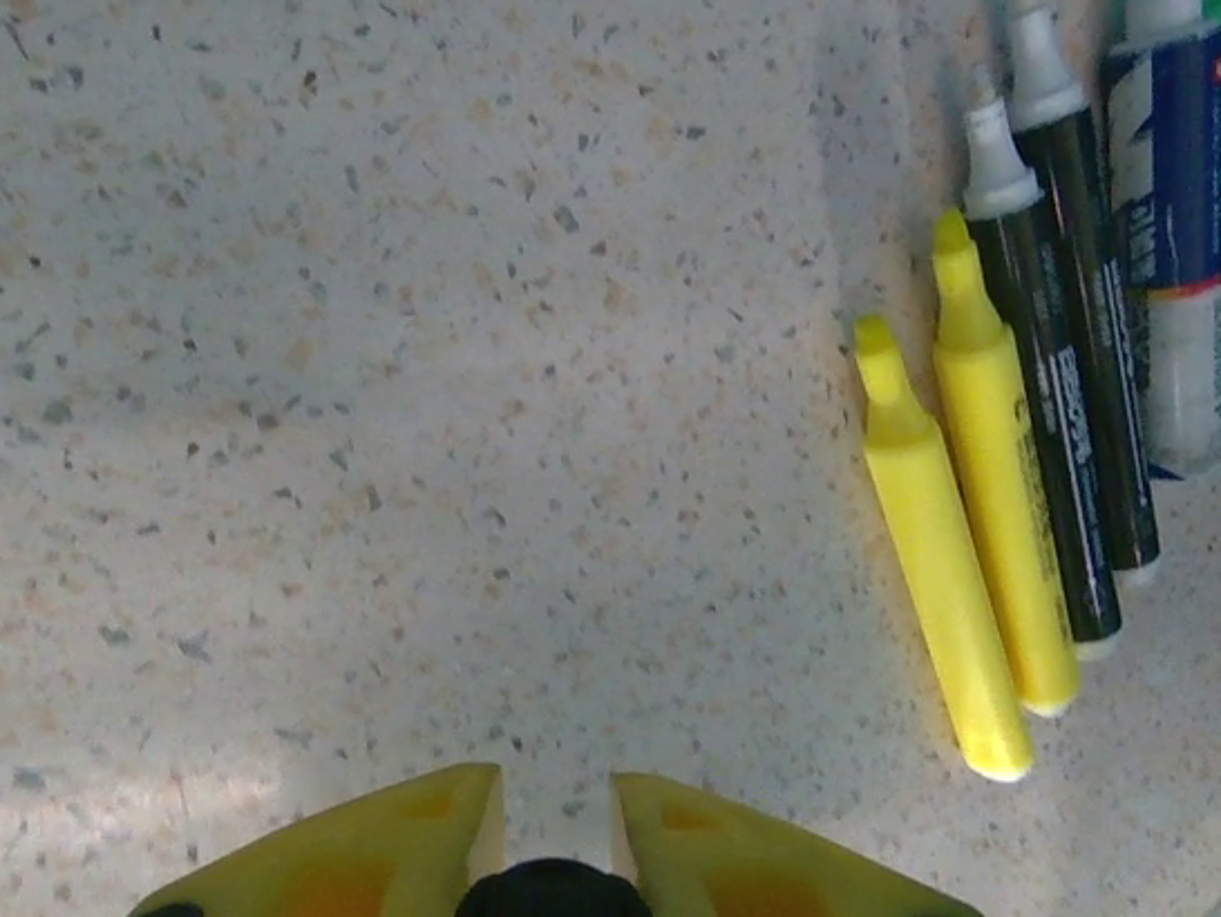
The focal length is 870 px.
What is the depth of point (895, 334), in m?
0.177
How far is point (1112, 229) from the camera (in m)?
0.173
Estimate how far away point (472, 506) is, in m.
0.151
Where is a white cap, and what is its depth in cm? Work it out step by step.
Location: (1049, 95)
Edge pixels: (1008, 9), (1053, 121)
Span in pixels = √((1053 - 1008)² + (121 - 9)²) = 121 px
Real span ≈ 2.3 cm
Depth = focal length × real span / span in pixels = 870 × 2.3 / 121 = 16.5 cm
